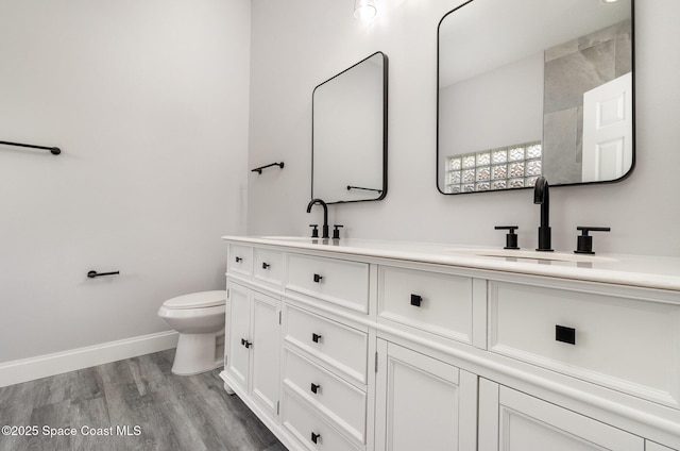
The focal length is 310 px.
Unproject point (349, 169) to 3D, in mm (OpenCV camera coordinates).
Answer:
(50, -311, 1753)

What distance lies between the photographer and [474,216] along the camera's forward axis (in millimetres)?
1200

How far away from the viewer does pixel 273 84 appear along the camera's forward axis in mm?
2459

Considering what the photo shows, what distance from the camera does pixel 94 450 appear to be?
134 cm

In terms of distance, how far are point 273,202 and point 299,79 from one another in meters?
0.90

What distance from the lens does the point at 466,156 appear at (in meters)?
1.22

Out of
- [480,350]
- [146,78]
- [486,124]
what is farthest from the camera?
[146,78]

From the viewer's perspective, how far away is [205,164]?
255cm

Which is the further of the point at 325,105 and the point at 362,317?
the point at 325,105

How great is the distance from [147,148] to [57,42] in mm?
765

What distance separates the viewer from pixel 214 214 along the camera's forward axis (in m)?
2.60

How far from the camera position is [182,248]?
2453mm

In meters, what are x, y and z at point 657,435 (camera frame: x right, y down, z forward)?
(0.49, 0.32, 0.49)

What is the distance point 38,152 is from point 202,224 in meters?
1.05

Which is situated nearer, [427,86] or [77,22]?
[427,86]

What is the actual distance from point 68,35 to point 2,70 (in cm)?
43

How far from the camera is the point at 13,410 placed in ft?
5.28

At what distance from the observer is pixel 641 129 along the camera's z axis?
86 centimetres

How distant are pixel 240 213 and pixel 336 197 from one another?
1.24 metres

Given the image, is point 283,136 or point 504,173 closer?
point 504,173

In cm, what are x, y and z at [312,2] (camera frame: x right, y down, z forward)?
(-18, -145, 205)

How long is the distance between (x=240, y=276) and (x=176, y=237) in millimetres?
1069

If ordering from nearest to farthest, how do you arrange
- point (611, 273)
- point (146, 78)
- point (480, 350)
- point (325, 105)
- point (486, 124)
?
point (611, 273) < point (480, 350) < point (486, 124) < point (325, 105) < point (146, 78)
